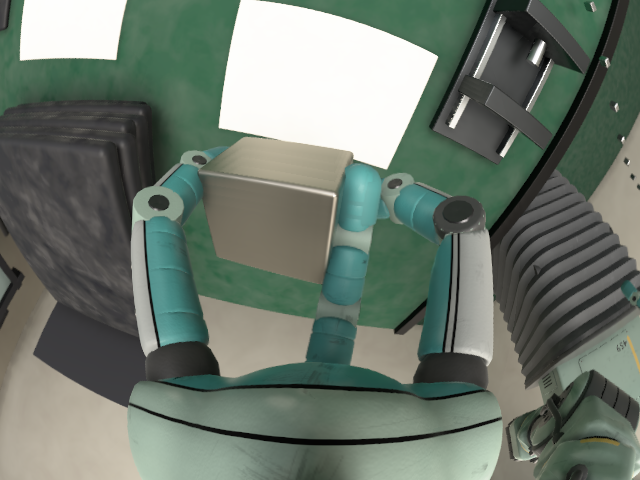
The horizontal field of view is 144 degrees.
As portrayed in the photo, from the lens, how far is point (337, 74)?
234 mm

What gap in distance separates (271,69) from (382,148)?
0.161m

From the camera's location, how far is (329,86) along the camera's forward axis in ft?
0.800

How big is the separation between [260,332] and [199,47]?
5.831ft

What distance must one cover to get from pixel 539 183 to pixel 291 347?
1747mm

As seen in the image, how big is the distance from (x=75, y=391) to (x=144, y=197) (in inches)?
79.54

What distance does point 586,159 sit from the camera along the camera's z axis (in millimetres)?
900

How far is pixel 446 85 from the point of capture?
23.3 cm

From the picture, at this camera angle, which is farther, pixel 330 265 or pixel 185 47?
pixel 185 47

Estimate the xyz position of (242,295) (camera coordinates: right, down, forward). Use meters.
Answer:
(-0.169, 0.121, 0.530)

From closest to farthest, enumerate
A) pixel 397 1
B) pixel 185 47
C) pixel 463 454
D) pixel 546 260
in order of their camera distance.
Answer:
pixel 463 454, pixel 397 1, pixel 185 47, pixel 546 260

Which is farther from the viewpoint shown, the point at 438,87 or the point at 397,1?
the point at 438,87

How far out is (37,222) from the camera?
7.82 inches

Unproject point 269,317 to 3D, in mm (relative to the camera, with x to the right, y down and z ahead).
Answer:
(-379, 581, 1829)

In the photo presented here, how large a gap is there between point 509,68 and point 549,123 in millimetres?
125

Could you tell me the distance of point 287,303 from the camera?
0.544m

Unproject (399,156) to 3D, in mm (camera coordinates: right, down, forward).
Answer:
(101, -107, 303)

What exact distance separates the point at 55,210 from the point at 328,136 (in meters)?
0.353

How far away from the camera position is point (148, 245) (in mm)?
58

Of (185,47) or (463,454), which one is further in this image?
(185,47)

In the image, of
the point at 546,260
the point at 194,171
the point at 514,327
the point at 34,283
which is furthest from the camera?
the point at 34,283

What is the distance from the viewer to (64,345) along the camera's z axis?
0.333 m

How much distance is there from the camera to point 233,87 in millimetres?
242
